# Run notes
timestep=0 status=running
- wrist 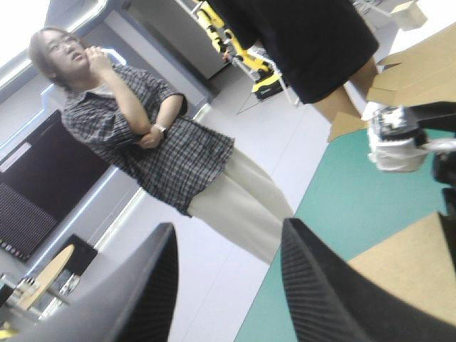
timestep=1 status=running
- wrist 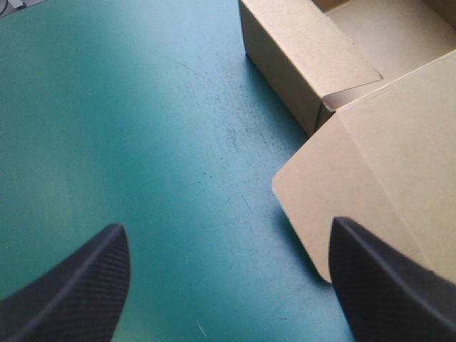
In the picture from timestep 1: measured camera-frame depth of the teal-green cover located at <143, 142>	0.483 metres
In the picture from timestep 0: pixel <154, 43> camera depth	4.695 metres
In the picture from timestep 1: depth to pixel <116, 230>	0.109 metres
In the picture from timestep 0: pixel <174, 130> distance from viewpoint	1.140 metres
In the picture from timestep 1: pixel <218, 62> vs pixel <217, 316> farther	pixel <218, 62>
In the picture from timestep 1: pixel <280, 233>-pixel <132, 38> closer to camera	pixel <280, 233>
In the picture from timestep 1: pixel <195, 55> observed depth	0.538 metres
